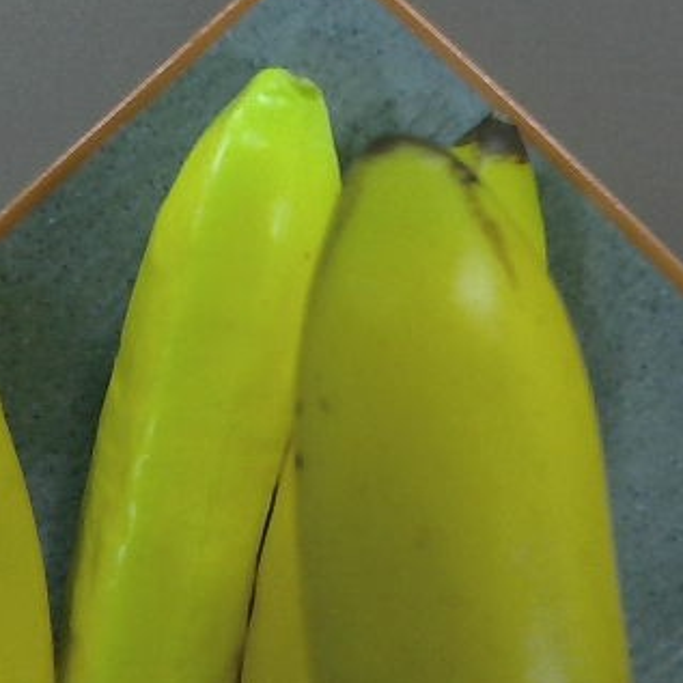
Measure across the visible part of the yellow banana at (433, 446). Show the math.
True size ≈ 4.9 cm
Edge pixels: (295, 456), (598, 436)
Size in pixels = √((598 − 295)² + (456 − 436)²) = 304 px
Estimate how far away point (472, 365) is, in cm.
15.1
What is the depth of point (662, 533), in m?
0.20
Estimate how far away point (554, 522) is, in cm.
15.0
